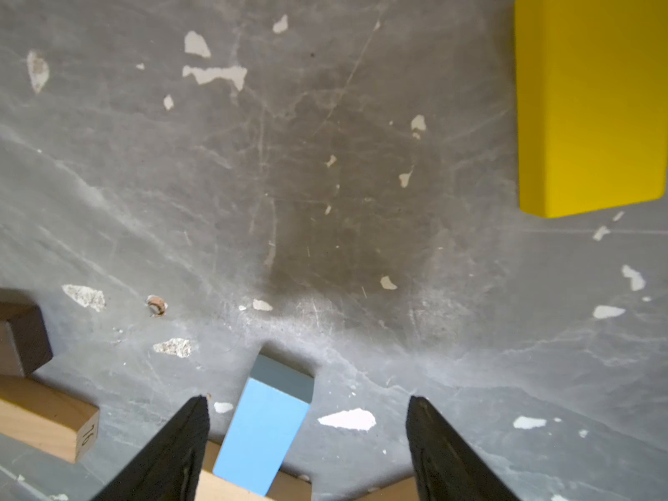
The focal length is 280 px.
### In OpenGL-style texture coordinates with v = 0 at the bottom of the image, which has the greater v, the yellow block @ (595, 49) or the light blue block @ (277, 392)?
the yellow block

### If a loop walks image rows from top to bottom, which of the light blue block @ (277, 392) or the yellow block @ (595, 49) does it hit first?
the yellow block

### If something were placed exactly halfway between the light blue block @ (277, 392) and the yellow block @ (595, 49), would it appear to the left of the light blue block @ (277, 392)?
no

### Splitting the image with a vertical line between the light blue block @ (277, 392) and the yellow block @ (595, 49), is the yellow block @ (595, 49) in the right or left part?
right

### Would the yellow block @ (595, 49) need a longer hook than the light blue block @ (277, 392) to pull it in to the camera?
no

### Would the yellow block @ (595, 49) take up less of the picture if it were relocated to the light blue block @ (277, 392)'s position?
yes

